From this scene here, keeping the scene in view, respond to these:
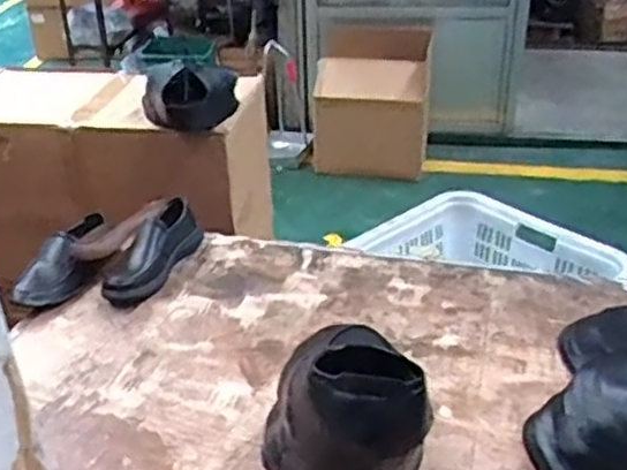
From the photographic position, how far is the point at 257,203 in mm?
1826

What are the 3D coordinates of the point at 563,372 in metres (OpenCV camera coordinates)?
(0.362, 0.200, 1.126)

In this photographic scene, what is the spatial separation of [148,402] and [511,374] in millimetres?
528

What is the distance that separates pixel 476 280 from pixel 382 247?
3.043ft

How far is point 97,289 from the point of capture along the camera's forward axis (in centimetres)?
131.2

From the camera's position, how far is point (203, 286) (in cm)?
133.0

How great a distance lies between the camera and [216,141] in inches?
60.22

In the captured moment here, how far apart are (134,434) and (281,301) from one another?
1.210 feet

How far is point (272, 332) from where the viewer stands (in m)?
1.226

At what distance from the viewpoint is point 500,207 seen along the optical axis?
7.091 feet

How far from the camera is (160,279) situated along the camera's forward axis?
1.291m

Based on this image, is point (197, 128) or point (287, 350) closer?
point (287, 350)

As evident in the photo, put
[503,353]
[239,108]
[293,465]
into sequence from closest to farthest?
1. [293,465]
2. [503,353]
3. [239,108]

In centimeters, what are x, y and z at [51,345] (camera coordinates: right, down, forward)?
(-41.2, 17.3, 117.8)

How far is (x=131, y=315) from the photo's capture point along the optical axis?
1.265 m

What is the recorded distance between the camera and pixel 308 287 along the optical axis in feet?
4.349

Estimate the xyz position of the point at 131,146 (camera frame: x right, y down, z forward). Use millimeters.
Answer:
(-361, -176, 1501)

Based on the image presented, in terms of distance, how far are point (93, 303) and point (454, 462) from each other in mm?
653

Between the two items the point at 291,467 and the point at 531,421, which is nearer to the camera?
the point at 291,467

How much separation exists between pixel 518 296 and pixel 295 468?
57.3 centimetres

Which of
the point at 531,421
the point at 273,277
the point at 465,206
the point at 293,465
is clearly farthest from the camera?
the point at 465,206

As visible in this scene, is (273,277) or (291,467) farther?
(273,277)

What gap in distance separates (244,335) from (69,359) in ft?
0.897
